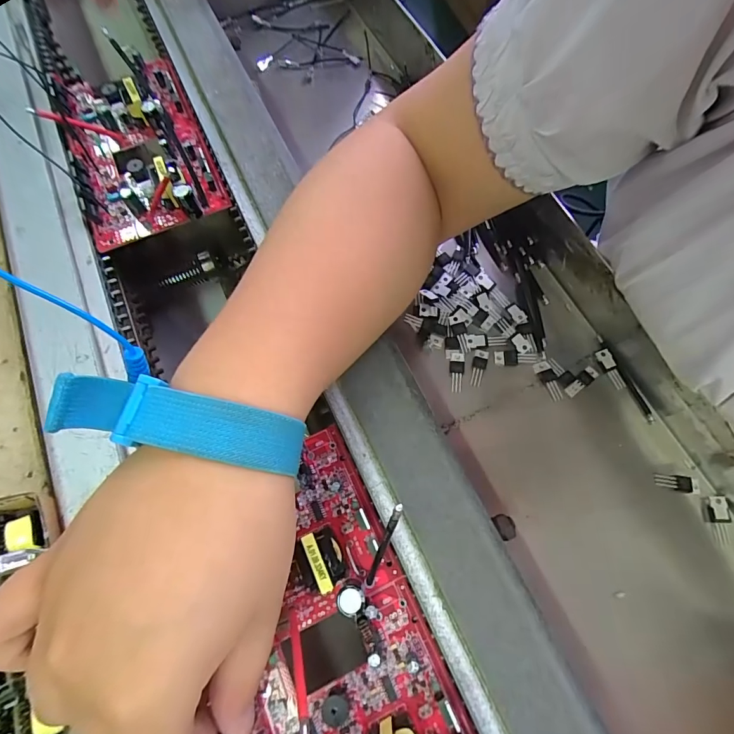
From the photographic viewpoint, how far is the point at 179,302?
0.364 m

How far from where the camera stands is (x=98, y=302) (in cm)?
24.5

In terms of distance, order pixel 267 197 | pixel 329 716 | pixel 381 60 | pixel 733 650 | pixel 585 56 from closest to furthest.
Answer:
pixel 585 56 < pixel 329 716 < pixel 267 197 < pixel 733 650 < pixel 381 60

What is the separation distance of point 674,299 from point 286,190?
0.765ft

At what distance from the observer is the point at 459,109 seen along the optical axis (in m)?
0.204

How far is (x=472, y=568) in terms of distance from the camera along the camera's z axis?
18.8 centimetres

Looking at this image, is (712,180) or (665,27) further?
(712,180)

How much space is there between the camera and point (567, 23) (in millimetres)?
153

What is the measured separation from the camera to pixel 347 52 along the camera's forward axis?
0.383 meters

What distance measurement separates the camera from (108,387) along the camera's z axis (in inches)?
5.46

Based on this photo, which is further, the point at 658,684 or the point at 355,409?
the point at 658,684

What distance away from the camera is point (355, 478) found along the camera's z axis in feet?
0.703

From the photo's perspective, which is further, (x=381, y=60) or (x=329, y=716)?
(x=381, y=60)

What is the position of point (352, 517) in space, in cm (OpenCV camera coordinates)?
(-0.7, 7.8, 20.8)

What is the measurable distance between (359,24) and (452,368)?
36.8 cm

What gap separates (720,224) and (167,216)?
1.009 ft

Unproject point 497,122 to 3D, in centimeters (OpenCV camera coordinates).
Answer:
(6.2, -11.6, 19.1)

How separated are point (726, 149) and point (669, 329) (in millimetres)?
84

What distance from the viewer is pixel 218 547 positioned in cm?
11.7

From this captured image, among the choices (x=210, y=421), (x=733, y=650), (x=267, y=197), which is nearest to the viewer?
(x=210, y=421)

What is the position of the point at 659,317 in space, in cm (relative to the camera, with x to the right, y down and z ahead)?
(15.7, -2.6, 21.7)

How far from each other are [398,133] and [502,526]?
217 mm

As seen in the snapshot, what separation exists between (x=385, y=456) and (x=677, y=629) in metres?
0.330
